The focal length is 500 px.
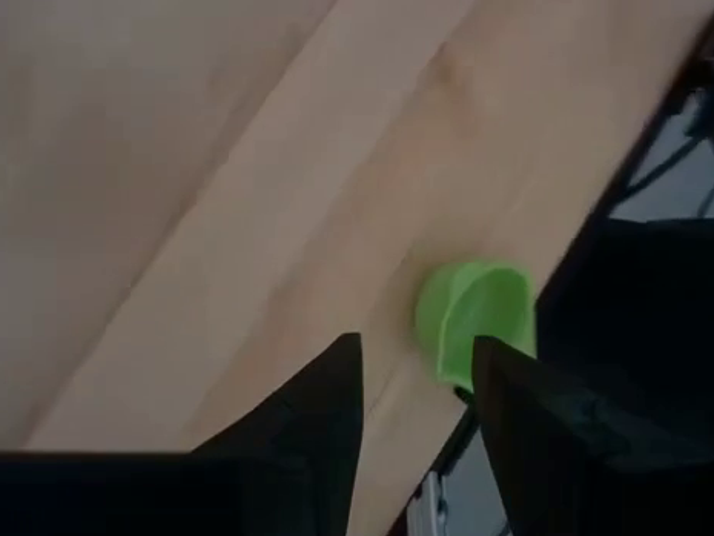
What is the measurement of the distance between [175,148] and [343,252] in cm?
7.9

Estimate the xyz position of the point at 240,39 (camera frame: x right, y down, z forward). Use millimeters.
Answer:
(-39, -76, 168)

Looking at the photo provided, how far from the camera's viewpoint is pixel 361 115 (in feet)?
0.655

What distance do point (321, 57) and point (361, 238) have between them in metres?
0.075

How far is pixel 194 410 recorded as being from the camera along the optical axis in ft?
0.665

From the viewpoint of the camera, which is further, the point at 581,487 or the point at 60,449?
the point at 60,449

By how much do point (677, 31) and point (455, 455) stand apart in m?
0.290

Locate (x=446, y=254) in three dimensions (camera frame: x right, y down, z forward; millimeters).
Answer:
(45, -7, 248)

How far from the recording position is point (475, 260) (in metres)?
0.256

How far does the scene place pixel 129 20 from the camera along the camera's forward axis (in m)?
0.151

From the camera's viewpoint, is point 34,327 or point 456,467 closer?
point 34,327

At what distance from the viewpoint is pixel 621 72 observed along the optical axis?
0.274 meters

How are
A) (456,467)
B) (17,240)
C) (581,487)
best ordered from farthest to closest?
(456,467)
(17,240)
(581,487)

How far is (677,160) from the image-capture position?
11.89 inches

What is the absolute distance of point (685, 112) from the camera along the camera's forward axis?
0.297 metres

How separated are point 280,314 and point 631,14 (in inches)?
9.69

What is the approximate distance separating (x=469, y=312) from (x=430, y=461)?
101mm

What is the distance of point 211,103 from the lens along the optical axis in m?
0.170

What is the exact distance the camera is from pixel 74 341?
17.1 cm

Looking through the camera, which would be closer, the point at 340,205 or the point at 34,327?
the point at 34,327

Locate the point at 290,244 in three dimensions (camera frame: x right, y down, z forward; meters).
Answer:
(-0.026, -0.009, 0.202)

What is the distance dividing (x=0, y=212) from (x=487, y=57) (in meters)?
0.196

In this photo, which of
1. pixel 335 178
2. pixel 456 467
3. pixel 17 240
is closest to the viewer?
pixel 17 240
